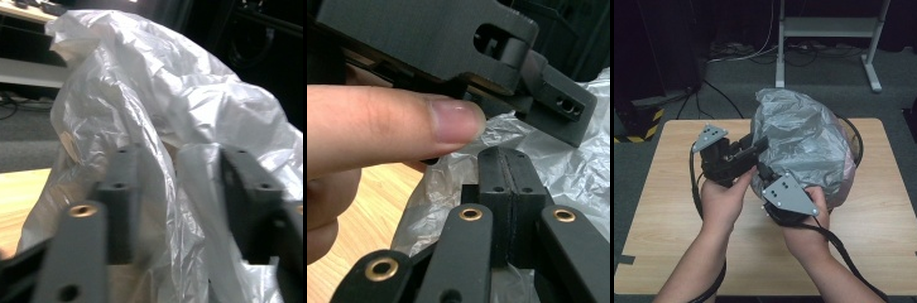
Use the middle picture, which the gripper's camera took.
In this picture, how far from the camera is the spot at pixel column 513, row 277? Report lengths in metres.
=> 0.100 m
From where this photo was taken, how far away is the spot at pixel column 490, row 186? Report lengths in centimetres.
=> 10.0 cm
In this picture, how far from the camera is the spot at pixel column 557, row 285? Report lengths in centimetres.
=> 7.9 cm
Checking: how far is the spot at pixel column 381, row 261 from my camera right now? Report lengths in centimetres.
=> 7.1 cm
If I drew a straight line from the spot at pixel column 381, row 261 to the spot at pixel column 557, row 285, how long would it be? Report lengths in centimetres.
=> 5.1 cm
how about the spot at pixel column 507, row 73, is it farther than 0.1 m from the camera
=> no
